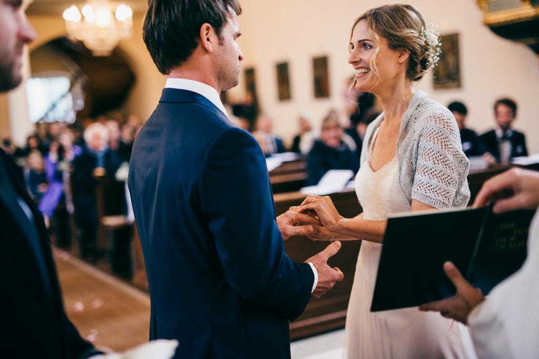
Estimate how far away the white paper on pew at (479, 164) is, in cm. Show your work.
Edge pixels: (469, 164), (488, 164)
Real size ~ 15.2 cm
Apparent size = 488 - 469 = 19 px
Focal length ~ 470 px
Depth = focal length * real size / apparent size = 470 * 15.2 / 19 = 376.0 cm
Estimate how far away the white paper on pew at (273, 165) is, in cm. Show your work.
Edge pixels: (266, 165), (282, 160)
Real size ~ 18.8 cm
Apparent size = sqrt((282 - 266)**2 + (165 - 160)**2) = 17 px
Depth = focal length * real size / apparent size = 470 * 18.8 / 17 = 519.8 cm
